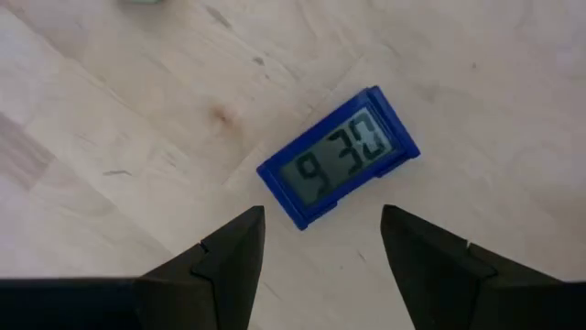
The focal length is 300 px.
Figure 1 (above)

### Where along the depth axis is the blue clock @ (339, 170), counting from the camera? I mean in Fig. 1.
141 mm

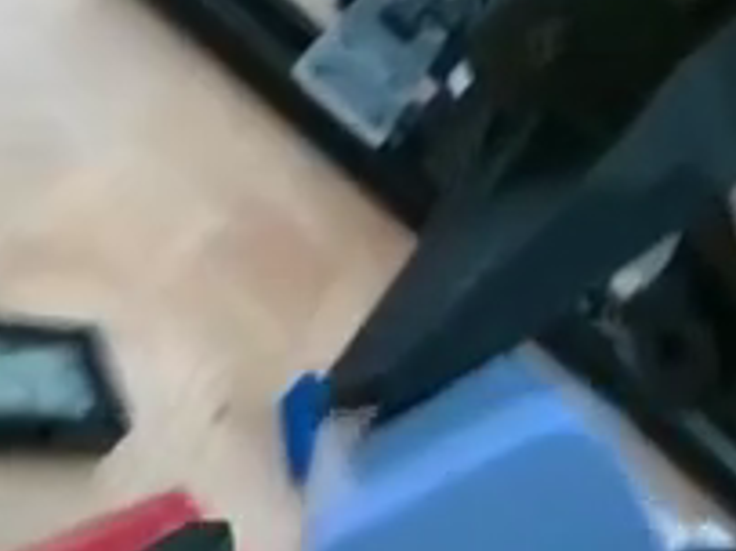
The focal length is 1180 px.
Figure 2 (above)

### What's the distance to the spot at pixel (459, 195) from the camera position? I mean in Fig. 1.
142 mm

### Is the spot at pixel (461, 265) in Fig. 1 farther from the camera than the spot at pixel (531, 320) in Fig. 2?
No

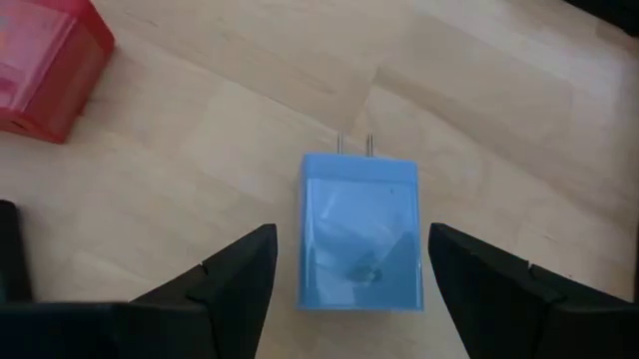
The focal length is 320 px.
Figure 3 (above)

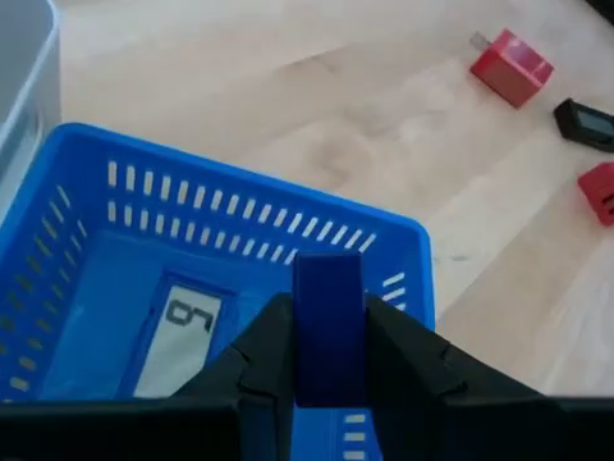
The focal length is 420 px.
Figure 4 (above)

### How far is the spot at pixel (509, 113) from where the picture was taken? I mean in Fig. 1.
133 mm

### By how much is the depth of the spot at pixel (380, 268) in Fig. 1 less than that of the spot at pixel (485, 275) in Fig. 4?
110 mm

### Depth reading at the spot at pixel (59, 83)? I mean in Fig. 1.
146 mm

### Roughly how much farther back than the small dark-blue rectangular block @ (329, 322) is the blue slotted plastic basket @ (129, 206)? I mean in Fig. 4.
86 mm

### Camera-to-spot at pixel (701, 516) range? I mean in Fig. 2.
523 mm

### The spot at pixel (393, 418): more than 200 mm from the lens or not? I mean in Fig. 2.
No

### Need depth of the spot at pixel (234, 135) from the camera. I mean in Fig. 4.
242 mm

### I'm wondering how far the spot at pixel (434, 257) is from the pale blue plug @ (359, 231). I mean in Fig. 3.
27 mm

